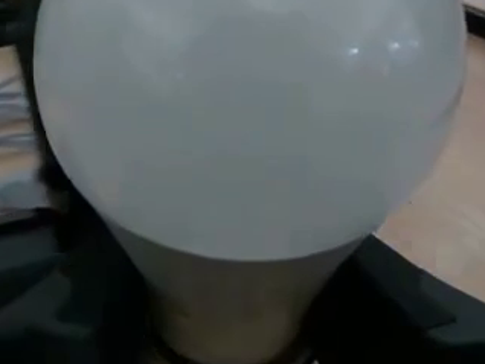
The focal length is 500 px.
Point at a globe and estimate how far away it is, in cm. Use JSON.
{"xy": [252, 76], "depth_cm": 5.6}
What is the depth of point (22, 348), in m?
0.039
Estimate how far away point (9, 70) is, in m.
0.388
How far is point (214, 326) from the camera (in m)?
0.076
